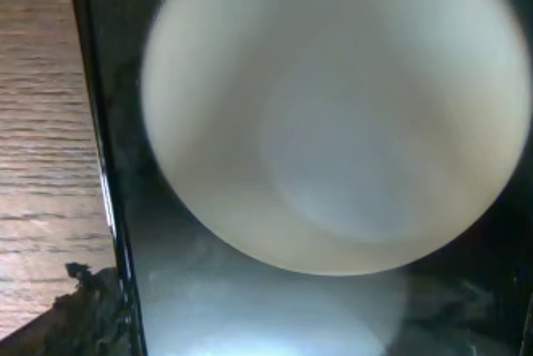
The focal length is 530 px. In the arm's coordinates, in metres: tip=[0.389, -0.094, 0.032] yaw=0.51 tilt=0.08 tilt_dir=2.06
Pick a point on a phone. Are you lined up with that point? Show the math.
Phone: pixel (396, 339)
Where the gripper would land: (336, 306)
Gap right in the picture ≈ 0.011 m
Gap up in the picture ≈ -0.003 m
Picture right, in the arm's axes = (cos(yaw), sin(yaw)) = (cos(0.51), sin(0.51)) = (0.873, 0.488)
Picture up, in the arm's axes = (-sin(yaw), cos(yaw)) = (-0.488, 0.873)
Move = gap right · picture right + gap up · picture up = 0.011 · (0.873, 0.488) + (-0.003) · (-0.488, 0.873) = (0.011, 0.003) m
Goal = tip + move = (0.389, -0.094) + (0.011, 0.003) = (0.400, -0.091) m
Length of the move = √(0.011² + 0.003²) = 0.011 m
Lined up (within 0.02 m)? 0.011 < 0.02, so yes
